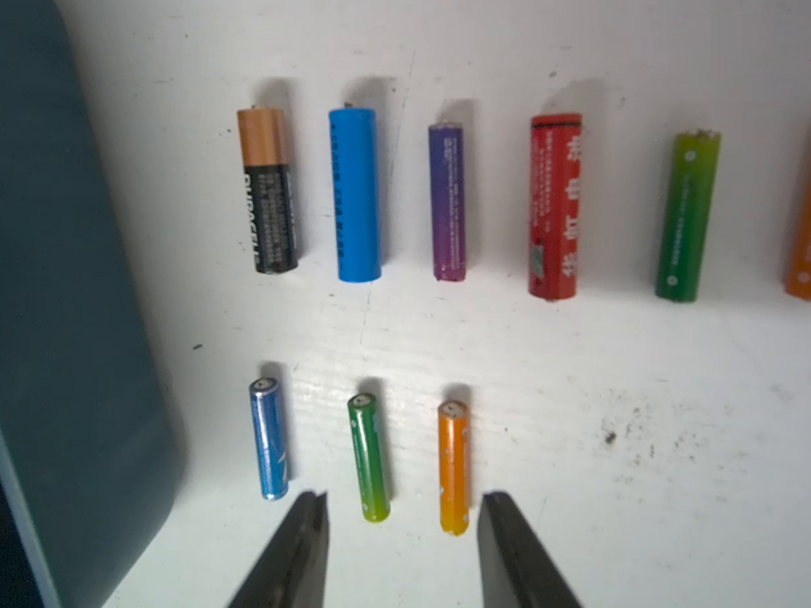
What is the fingertip distance to the blue battery seen at (353,124)? Answer in a sentence. -> Measured from the fingertips, the blue battery seen at (353,124) is 94mm away.
how far is the small green battery seen at (694,157) in front of gripper along the direction its pointing
Answer in a sentence. -> For the fingertips to be even with the small green battery seen at (694,157), the arm must advance 52mm.
Need to know: does aligning with the small green battery seen at (694,157) require a leftward move of the jaws? Answer yes or no. -> No.
End effector frame, image vertical: up or down toward the small green battery seen at (694,157)? Answer in a sentence. -> For the fingers to point right at the small green battery seen at (694,157), the wrist-cam view says move up.
